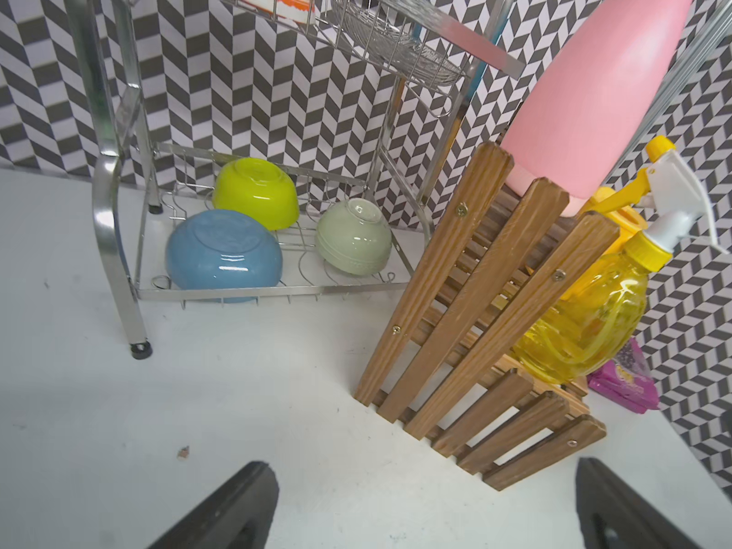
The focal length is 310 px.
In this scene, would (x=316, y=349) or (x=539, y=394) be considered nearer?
(x=539, y=394)

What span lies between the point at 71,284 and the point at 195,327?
0.431 feet

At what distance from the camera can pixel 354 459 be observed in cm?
32.1

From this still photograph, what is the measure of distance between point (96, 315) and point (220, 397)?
0.157 m

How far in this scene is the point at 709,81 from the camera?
57.0 cm

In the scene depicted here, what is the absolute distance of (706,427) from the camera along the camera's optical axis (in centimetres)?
52.8

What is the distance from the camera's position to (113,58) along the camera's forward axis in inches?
16.67

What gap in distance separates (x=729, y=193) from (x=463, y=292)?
0.712 meters

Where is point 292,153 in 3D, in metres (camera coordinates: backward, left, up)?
(-0.545, 0.119, 0.188)

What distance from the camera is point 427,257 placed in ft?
0.757

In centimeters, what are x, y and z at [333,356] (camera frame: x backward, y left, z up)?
(-40.0, 3.9, -10.2)

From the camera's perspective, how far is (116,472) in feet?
0.884

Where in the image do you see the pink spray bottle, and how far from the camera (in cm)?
[594, 94], 19.0 cm

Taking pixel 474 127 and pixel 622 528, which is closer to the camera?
pixel 622 528

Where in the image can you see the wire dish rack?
[118,228]

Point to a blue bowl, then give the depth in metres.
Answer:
(223, 252), 0.341 metres

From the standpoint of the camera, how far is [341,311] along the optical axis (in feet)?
1.497

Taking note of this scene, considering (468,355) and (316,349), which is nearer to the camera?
(468,355)

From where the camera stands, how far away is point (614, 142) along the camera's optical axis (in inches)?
7.87

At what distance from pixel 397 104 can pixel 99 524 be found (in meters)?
0.539
